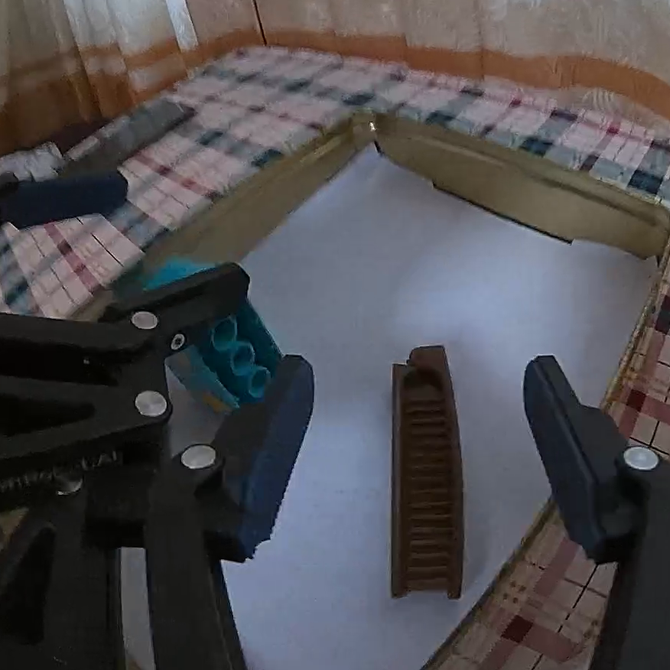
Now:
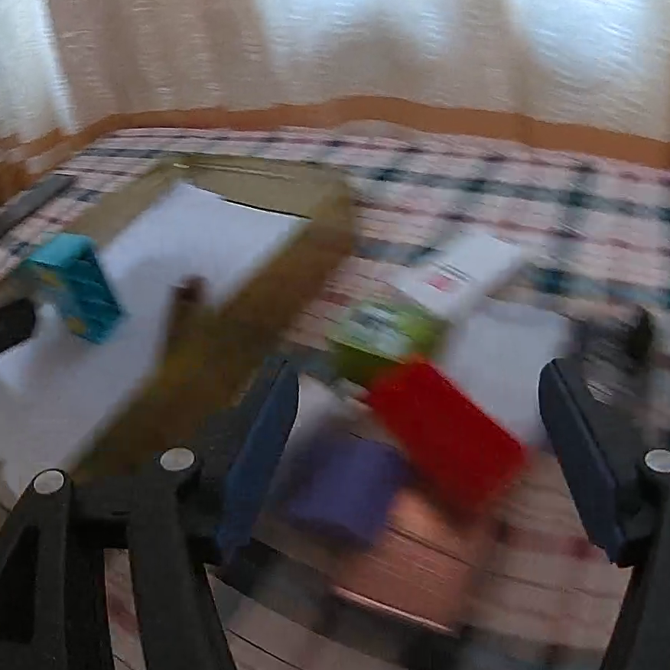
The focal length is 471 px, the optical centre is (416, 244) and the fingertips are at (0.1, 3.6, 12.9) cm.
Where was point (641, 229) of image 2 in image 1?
out of view
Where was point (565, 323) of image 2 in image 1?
out of view
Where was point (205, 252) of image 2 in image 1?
[405, 262]
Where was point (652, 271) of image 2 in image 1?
out of view
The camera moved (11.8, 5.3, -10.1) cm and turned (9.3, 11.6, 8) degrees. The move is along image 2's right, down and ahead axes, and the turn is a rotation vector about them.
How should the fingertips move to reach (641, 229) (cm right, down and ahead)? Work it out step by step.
Match in image 1: out of view, so can't triangulate
Estimated depth ≈ 32.7 cm
Right of the camera ≈ 17.0 cm
Down from the camera ≈ -1.1 cm
From the fingertips = (right, down, depth) - fingertips = (17.0, -1.1, 32.7) - (0.1, 3.6, 12.9) = (16.9, -4.7, 19.8) cm
Between the fingers? no
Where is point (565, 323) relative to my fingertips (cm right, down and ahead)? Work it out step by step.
Match in image 1: out of view, so can't triangulate
Estimated depth ≈ 22.5 cm
Right of the camera ≈ 7.5 cm
Down from the camera ≈ 4.0 cm
From the fingertips = (right, down, depth) - fingertips = (7.5, 4.0, 22.5) - (0.1, 3.6, 12.9) = (7.4, 0.4, 9.6) cm
Between the fingers? no
